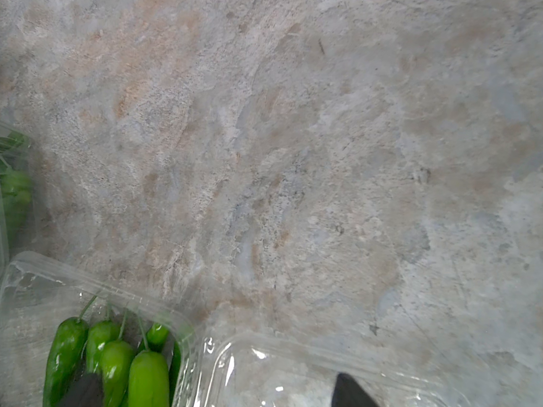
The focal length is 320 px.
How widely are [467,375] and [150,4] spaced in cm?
29.8

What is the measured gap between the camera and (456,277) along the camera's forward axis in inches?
7.39

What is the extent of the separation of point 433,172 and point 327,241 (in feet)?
0.22

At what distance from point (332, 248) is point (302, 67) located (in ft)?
0.35

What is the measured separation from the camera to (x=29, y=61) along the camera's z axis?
24.9cm

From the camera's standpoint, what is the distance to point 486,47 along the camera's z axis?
19.4 cm

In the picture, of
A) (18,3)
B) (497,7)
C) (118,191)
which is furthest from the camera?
(18,3)

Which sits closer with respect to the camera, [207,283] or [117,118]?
[207,283]

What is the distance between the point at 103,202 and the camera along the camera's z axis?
22.7 cm

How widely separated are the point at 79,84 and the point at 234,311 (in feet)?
0.67

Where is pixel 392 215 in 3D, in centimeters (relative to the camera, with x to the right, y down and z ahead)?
(6.6, 0.6, 19.5)

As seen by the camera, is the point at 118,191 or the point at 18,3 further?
the point at 18,3

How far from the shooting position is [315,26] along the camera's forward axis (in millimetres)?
211

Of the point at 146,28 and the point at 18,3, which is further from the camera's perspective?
the point at 18,3

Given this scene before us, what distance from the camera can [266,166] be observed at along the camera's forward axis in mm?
209

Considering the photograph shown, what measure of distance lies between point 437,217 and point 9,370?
0.33m

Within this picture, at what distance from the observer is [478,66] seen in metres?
0.19

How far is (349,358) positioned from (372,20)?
0.610 ft

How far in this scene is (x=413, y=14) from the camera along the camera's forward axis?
0.662 feet

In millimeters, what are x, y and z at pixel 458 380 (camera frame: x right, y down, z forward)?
(95, 86, 184)

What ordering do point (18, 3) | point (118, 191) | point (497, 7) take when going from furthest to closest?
1. point (18, 3)
2. point (118, 191)
3. point (497, 7)

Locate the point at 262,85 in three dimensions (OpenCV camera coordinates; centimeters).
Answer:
(-0.8, -7.2, 21.3)

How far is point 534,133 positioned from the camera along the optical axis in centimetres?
18.8
